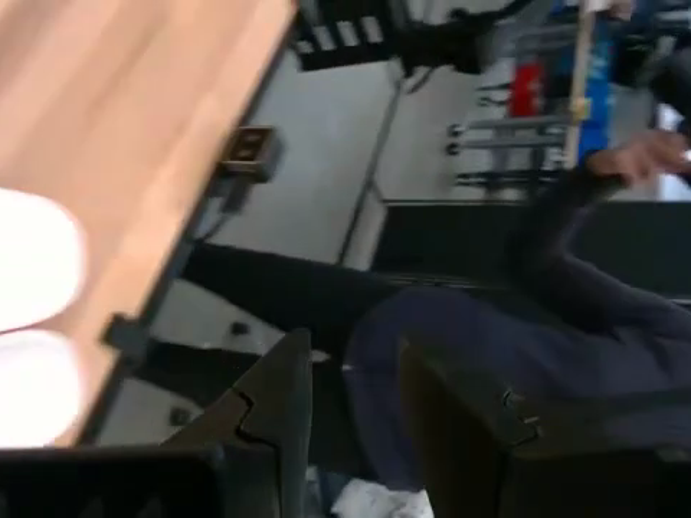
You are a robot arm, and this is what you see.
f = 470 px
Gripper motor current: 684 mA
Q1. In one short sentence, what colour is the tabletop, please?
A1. The tabletop is light brown.

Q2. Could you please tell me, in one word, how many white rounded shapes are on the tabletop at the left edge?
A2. Two

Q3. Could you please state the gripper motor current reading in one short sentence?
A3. The gripper motor current is 684 mA.

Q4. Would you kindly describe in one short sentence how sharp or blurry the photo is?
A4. The photo is quite blurry overall.

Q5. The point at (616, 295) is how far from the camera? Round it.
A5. About 26 in.

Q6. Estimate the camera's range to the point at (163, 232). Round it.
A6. 15 in or so.

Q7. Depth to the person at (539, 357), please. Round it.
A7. Looks like 25 in.

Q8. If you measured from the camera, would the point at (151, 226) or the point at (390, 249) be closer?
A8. The point at (151, 226) is the nearer one.

